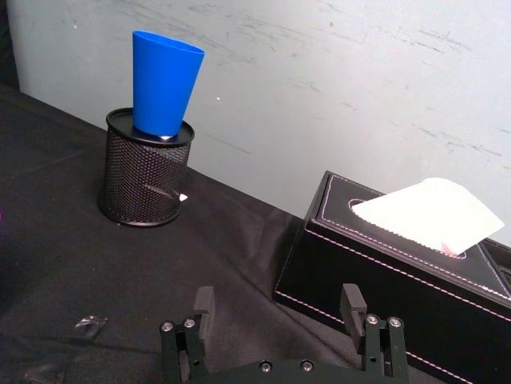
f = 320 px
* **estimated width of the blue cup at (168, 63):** 2.0 in
